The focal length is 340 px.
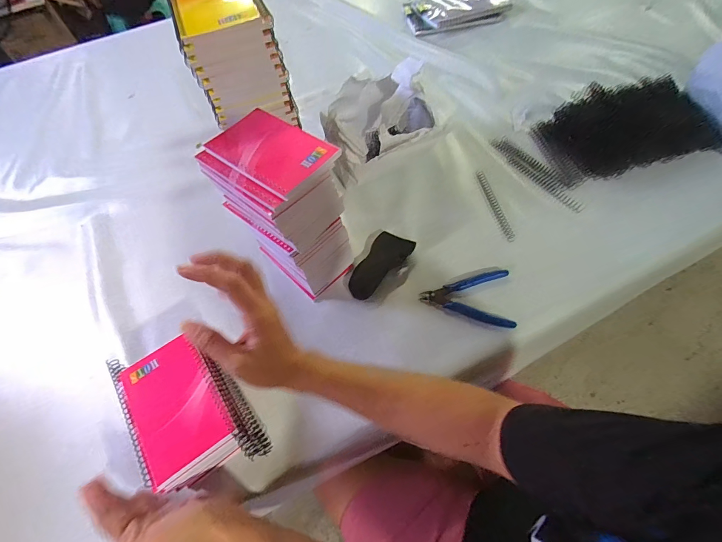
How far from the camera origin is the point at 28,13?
142.5cm

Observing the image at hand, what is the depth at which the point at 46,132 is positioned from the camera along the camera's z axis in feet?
2.425

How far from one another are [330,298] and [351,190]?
0.205 m

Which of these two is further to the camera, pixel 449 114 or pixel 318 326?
pixel 449 114

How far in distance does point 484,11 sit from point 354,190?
645mm

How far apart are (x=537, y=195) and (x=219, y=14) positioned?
0.503 m

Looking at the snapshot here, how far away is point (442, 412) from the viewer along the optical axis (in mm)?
320

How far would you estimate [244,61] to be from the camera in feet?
1.217

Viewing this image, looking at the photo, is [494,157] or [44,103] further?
[44,103]

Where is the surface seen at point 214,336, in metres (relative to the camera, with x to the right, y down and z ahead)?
(-0.122, 0.055, 0.281)

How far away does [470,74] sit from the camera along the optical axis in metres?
0.712

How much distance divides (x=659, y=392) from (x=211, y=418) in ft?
5.393

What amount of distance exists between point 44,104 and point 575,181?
3.710 feet

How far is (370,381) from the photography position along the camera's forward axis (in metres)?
0.336

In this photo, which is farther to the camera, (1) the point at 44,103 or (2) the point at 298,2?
(2) the point at 298,2

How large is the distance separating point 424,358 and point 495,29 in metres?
0.855

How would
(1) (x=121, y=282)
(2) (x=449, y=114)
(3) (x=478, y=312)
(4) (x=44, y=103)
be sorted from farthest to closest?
(4) (x=44, y=103)
(2) (x=449, y=114)
(1) (x=121, y=282)
(3) (x=478, y=312)

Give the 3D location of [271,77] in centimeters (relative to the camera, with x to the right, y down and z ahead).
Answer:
(-10.4, -22.5, 39.2)

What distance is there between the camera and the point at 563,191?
530 mm

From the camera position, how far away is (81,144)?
716 mm

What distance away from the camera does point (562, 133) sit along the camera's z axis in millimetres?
576

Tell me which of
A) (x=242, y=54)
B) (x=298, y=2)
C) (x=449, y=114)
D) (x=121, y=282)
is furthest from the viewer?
(x=298, y=2)

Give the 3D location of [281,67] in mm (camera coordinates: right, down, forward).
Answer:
(-91, -233, 387)
